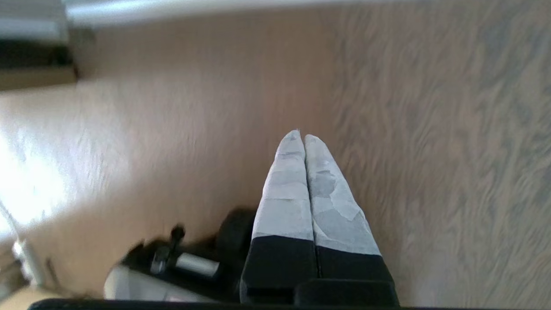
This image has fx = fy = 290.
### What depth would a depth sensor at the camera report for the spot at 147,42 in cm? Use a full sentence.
From the viewpoint of this photo, the spot at 147,42 is 59.4 cm away.

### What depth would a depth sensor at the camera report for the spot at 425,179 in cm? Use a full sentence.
From the viewpoint of this photo, the spot at 425,179 is 46.2 cm away.

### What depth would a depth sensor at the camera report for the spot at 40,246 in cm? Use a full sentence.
From the viewpoint of this photo, the spot at 40,246 is 114.1 cm away.

